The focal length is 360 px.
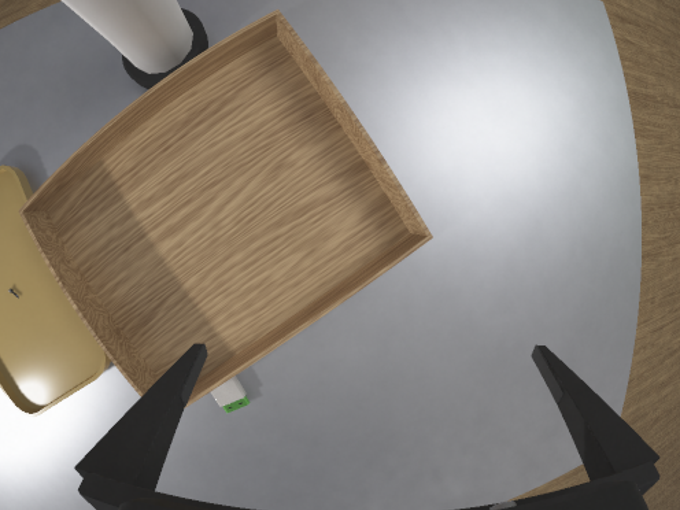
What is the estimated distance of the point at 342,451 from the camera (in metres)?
0.39

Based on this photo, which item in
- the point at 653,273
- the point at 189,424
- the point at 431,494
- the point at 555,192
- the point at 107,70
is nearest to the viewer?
the point at 107,70

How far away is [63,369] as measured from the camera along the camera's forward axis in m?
0.32

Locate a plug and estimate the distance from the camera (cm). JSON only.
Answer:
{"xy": [231, 395], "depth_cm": 34.7}

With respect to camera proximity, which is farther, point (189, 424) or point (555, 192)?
point (555, 192)

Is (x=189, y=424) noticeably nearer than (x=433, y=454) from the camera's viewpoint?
Yes

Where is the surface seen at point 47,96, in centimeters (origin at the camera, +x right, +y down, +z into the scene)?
(-32.7, -17.6, 28.6)

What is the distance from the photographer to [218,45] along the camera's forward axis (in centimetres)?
27.0

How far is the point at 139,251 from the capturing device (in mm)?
324

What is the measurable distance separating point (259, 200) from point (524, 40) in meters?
0.38

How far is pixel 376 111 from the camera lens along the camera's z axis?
34.7 centimetres

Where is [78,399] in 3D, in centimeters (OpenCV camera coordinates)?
(-31.1, 17.3, 33.1)

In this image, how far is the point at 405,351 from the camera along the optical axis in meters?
0.38

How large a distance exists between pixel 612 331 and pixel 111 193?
0.68 m

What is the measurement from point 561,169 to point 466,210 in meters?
0.15

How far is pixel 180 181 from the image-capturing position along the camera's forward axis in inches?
12.71

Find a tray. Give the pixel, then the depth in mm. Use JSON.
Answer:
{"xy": [222, 211], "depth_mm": 333}

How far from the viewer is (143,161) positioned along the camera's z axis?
31.4 centimetres

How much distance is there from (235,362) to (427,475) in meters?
0.30
